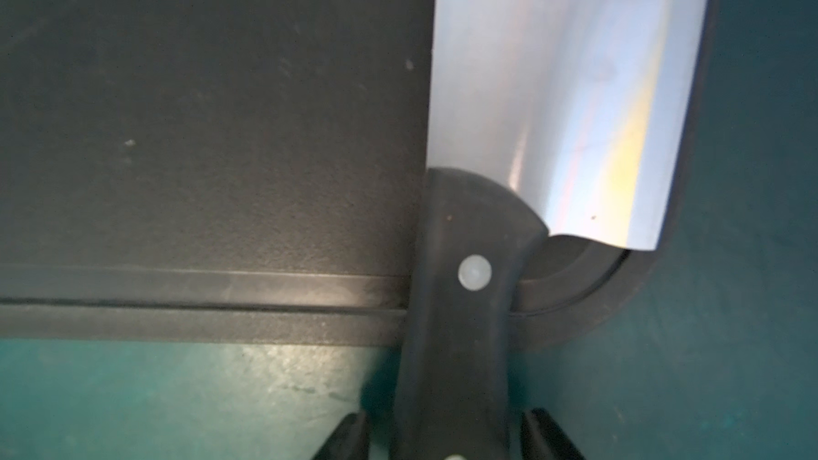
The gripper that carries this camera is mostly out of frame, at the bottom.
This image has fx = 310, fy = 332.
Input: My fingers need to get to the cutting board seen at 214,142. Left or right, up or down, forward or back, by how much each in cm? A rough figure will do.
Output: Your fingertips get to the cutting board seen at 214,142 if you move the hand 6 cm to the left, 8 cm up and 2 cm forward.
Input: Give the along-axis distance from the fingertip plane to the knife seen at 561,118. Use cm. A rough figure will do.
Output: In the gripper's forward direction, the gap from the tips to the knife seen at 561,118 measures 2 cm.
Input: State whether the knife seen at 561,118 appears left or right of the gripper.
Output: Compared with the jaws, the knife seen at 561,118 is off to the right.
